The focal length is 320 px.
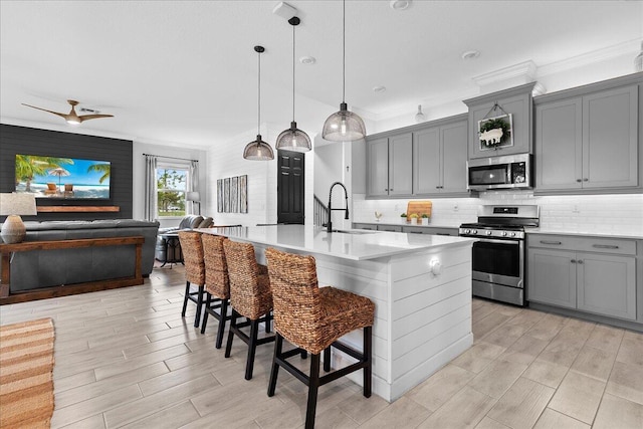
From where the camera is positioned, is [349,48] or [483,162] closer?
[349,48]

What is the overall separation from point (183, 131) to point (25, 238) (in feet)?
13.6

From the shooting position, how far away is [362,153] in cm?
605

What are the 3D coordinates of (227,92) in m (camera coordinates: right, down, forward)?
(-1.48, -1.92, 5.01)

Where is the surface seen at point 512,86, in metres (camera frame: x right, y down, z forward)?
(2.44, -1.63, 4.06)

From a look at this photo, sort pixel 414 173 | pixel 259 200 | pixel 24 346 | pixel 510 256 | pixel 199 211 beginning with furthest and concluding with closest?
pixel 199 211 → pixel 259 200 → pixel 414 173 → pixel 510 256 → pixel 24 346

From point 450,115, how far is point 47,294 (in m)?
6.28

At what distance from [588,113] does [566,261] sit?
5.39 ft

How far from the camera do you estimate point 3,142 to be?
6.48 metres

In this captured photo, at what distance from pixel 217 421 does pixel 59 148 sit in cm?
786

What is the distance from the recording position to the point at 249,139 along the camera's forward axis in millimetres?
7359

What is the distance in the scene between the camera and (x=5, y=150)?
256 inches

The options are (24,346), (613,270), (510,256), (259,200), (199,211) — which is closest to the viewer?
(24,346)

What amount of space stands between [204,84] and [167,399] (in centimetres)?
417

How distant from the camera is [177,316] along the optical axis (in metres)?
3.45

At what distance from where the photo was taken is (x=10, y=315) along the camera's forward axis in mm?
3496

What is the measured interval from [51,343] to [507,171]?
5.14 meters

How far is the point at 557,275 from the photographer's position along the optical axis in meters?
3.53

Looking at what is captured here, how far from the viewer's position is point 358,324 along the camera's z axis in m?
1.89

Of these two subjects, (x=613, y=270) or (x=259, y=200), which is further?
(x=259, y=200)

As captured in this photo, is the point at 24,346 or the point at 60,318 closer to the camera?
the point at 24,346

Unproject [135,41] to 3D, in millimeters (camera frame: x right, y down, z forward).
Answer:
(-2014, -1867, 3434)

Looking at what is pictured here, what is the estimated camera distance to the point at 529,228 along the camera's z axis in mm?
4012
